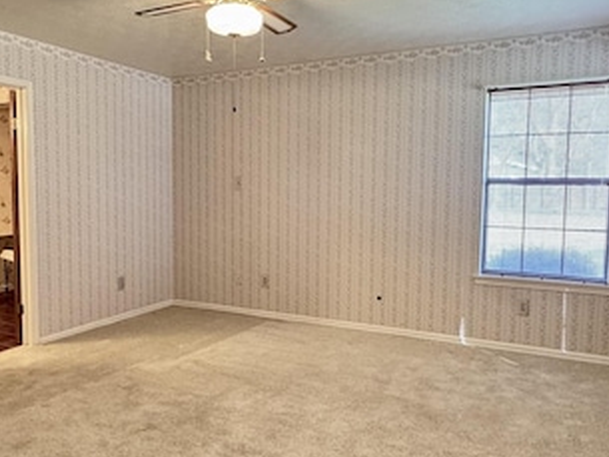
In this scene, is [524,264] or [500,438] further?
[524,264]

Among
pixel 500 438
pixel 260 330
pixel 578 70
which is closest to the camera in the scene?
pixel 500 438

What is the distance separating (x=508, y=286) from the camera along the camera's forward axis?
4315mm

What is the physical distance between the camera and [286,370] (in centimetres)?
374

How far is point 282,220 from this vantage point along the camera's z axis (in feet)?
17.0

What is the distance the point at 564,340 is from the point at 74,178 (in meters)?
4.24

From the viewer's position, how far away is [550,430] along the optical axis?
2.90 m

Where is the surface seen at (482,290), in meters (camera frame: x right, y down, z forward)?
(1.46, 0.51, 4.41)

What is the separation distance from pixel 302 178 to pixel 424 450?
292 cm

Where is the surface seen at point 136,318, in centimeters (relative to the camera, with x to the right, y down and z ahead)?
(-167, 88, 516)

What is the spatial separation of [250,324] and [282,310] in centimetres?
40

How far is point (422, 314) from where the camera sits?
462 cm

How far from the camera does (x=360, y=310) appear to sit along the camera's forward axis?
489cm

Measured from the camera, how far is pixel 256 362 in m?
3.89

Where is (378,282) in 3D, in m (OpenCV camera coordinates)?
(0.66, 0.48, 4.79)

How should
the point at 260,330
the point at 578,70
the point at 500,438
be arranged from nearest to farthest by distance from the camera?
the point at 500,438 < the point at 578,70 < the point at 260,330

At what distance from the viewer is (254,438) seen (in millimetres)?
2727

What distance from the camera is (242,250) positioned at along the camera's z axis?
5.40 meters

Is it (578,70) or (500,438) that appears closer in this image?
(500,438)

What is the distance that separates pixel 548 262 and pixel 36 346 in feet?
13.6

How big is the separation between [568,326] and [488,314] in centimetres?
58

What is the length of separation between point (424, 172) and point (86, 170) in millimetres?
2975

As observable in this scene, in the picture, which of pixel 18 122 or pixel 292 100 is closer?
pixel 18 122
